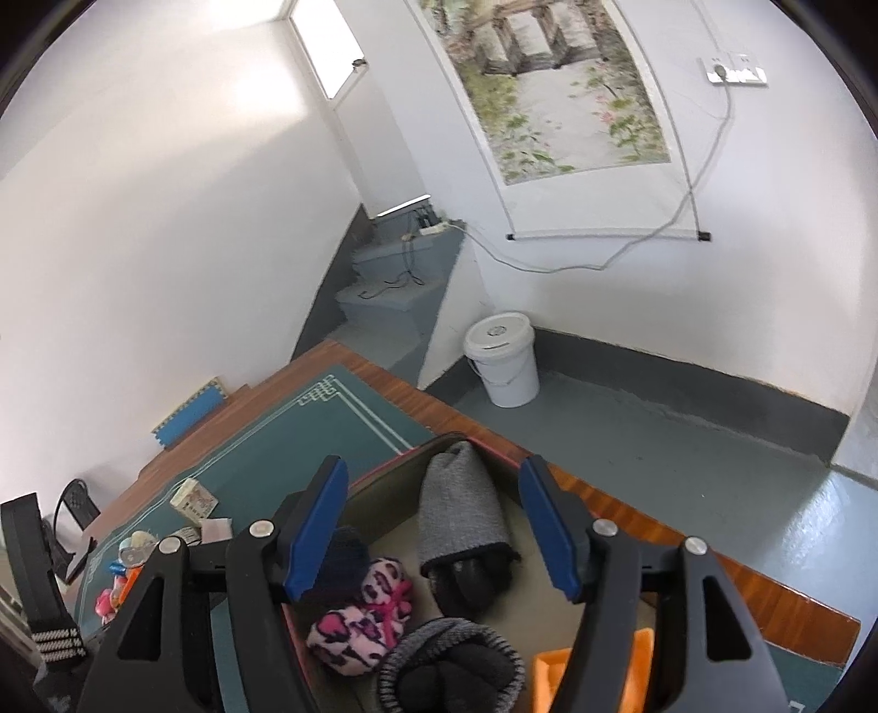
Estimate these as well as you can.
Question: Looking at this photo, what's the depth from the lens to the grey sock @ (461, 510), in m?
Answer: ~0.195m.

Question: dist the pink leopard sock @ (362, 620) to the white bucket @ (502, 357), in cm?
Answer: ~122.9cm.

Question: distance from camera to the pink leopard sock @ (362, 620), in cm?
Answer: ~15.5cm.

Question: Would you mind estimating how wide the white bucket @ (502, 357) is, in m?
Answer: ~0.279m.

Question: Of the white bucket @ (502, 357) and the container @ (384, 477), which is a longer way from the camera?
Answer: The white bucket.

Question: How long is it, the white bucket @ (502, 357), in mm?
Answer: ~426mm.

